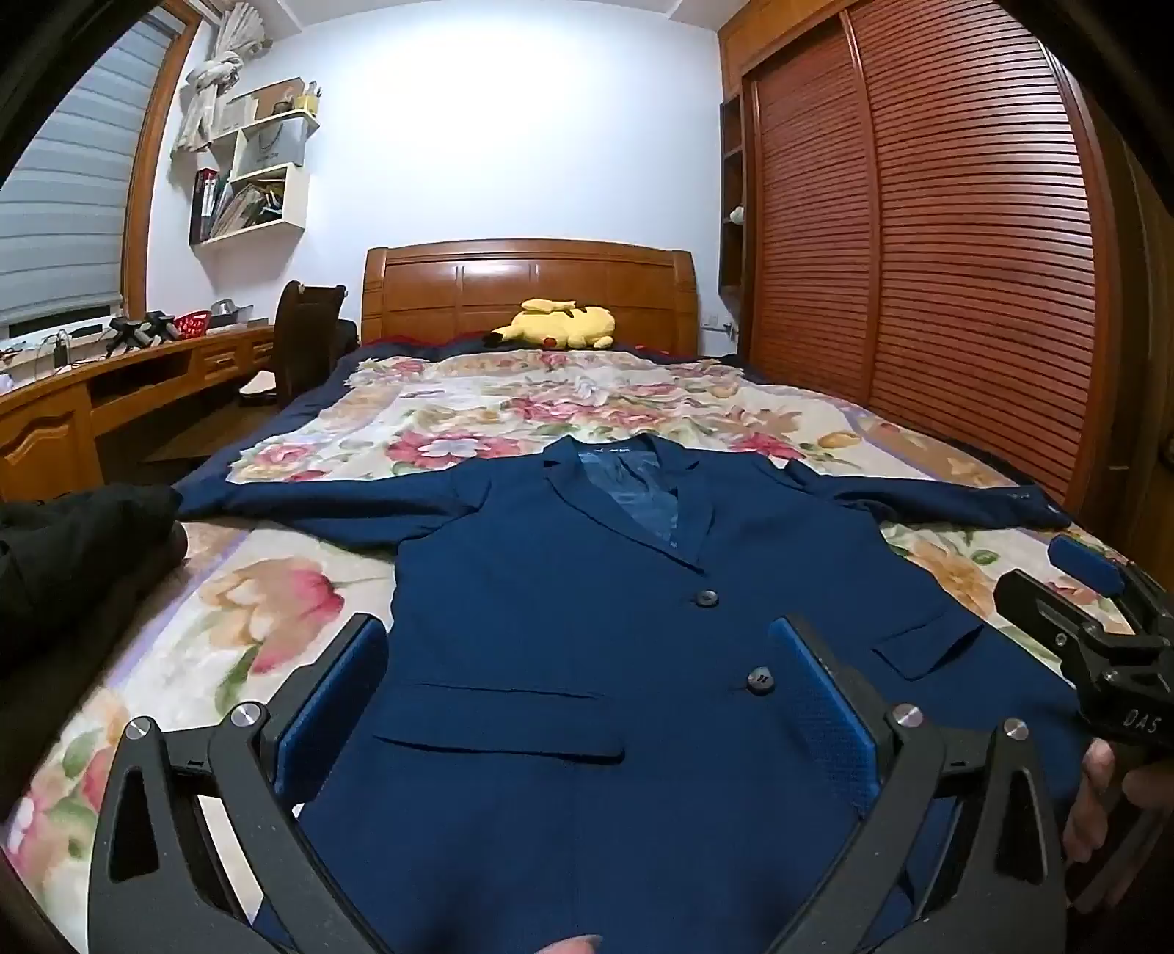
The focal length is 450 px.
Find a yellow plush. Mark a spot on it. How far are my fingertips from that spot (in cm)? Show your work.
Where the fingertips would meet: at (575, 614), depth: about 13.1 cm
Yellow plush: at (544, 323), depth: about 149.8 cm
Forward = object depth - fingertip depth = 149.8 - 13.1 = 136.7 cm
Right of the fingertips: about -11.1 cm
Down from the fingertips: about -63.6 cm
Distance = sqrt(forward^2 + right^2 + down^2) = sqrt(136.7^2 + (-11.1)^2 + (-63.6)^2) = 151.2 cm
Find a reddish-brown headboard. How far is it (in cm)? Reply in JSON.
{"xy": [438, 293], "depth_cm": 156.4}
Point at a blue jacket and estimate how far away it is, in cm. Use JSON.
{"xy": [564, 756], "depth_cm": 19.4}
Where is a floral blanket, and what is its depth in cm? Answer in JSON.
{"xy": [254, 604], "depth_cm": 28.9}
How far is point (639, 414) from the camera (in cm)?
86.5
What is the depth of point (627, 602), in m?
0.306
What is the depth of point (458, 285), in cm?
157.0
